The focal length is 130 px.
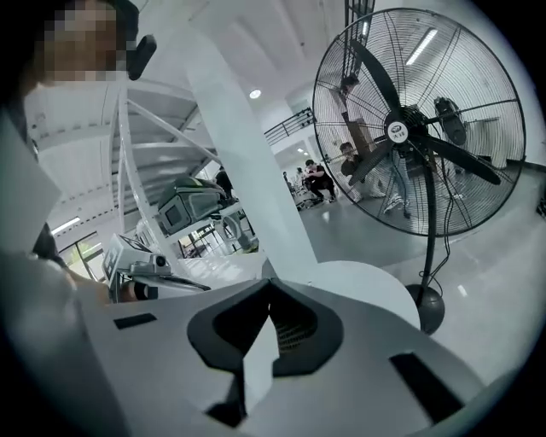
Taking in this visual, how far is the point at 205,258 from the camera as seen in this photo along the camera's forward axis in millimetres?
1364

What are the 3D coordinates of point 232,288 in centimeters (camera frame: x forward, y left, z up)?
(8.5, 3.0, -5.3)

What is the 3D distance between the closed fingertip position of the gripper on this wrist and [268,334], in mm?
352

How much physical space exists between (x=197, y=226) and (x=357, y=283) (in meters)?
0.640

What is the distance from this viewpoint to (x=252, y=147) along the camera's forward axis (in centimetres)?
60.7

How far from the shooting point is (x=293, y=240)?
26.72 inches

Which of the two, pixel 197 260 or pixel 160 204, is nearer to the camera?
pixel 160 204

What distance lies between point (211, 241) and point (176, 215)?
319.3 cm

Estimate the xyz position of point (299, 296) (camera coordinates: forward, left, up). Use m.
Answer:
(0.076, -0.017, -0.053)

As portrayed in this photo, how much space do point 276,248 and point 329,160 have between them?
1.822 feet

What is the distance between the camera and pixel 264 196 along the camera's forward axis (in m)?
0.646

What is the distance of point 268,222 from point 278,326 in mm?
602

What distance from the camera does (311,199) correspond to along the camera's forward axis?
3011 mm

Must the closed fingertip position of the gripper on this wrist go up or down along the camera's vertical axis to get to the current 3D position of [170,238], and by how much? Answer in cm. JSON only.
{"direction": "down", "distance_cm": 3.0}

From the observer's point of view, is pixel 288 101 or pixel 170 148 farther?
pixel 288 101

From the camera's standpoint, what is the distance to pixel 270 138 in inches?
194.06

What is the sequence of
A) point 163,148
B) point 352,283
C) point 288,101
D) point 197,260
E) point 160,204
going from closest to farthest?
point 352,283 → point 163,148 → point 160,204 → point 197,260 → point 288,101

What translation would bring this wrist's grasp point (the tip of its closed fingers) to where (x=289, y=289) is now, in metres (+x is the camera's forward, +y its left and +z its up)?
(-0.020, -0.019, -0.001)

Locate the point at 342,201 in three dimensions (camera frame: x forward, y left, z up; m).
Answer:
(2.348, -1.365, 0.304)

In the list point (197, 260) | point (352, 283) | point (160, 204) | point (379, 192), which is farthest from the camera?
point (379, 192)

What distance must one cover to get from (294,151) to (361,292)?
17.439 ft

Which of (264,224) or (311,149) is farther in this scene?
(311,149)

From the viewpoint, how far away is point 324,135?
1.703 ft

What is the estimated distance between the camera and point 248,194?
66.8 cm

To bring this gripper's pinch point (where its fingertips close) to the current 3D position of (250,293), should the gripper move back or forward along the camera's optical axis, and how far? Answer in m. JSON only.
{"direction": "back", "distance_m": 0.025}

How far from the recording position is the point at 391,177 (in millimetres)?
386

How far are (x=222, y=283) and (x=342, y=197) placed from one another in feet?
8.648
